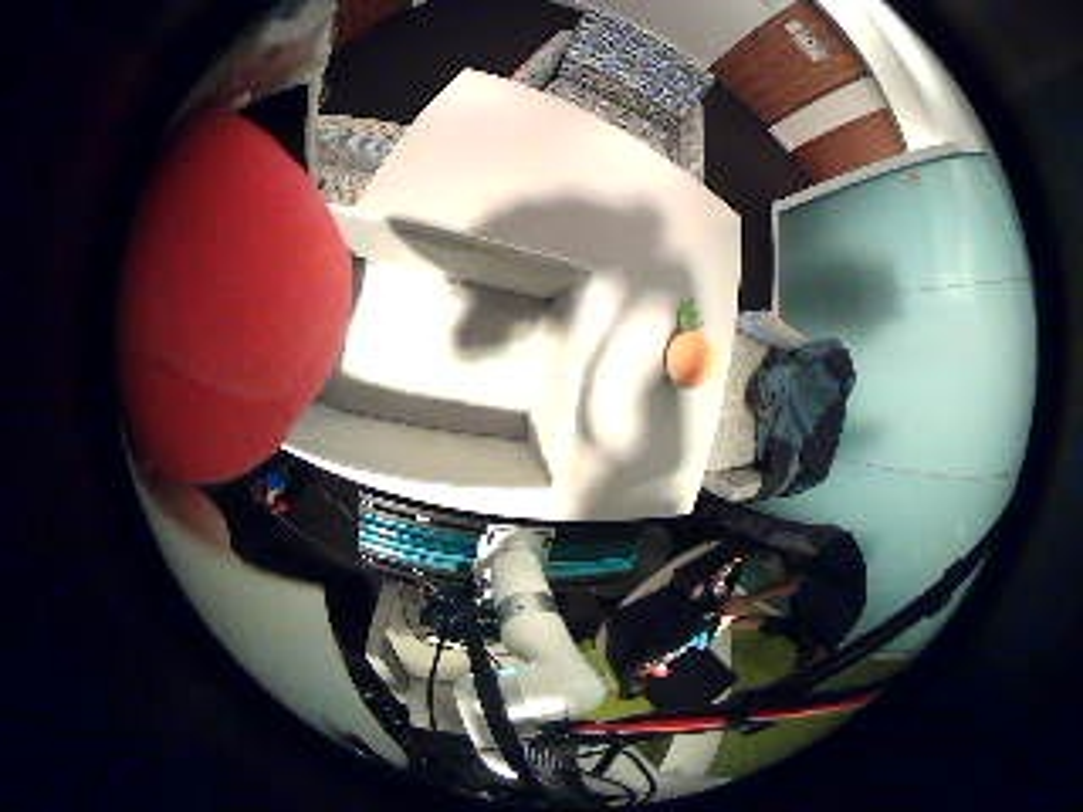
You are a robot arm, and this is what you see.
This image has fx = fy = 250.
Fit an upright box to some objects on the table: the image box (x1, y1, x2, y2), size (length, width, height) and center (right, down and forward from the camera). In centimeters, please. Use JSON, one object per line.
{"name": "orange fruit", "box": [663, 301, 714, 389], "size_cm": [17.0, 7.2, 7.1], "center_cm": [26.7, -10.9, 40.0]}

